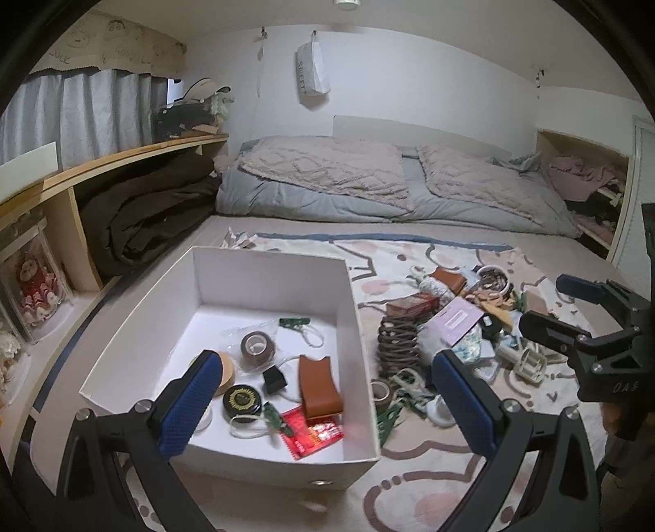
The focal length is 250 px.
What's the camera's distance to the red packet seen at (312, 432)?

Around 25.9 cm.

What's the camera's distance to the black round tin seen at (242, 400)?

Around 26.9 cm.

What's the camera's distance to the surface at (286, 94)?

Around 102.9 cm.

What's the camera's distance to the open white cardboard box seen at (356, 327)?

Around 27.9 cm.

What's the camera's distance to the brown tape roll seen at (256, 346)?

Around 33.5 cm.

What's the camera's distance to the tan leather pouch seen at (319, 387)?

Around 30.2 cm.

